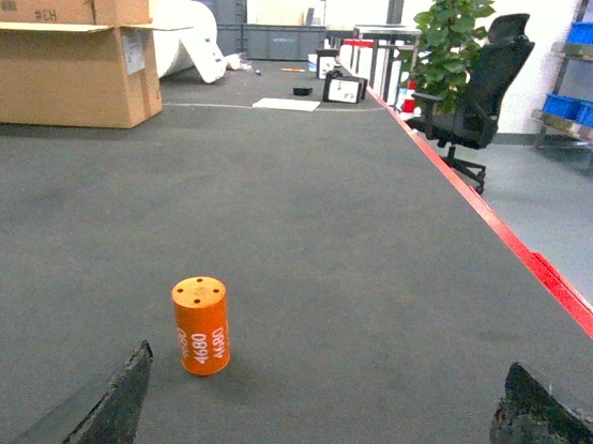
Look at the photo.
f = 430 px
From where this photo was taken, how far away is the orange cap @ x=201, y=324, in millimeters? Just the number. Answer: 363
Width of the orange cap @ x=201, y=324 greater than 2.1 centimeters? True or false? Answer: True.
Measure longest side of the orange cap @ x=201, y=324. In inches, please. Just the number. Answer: 3.6
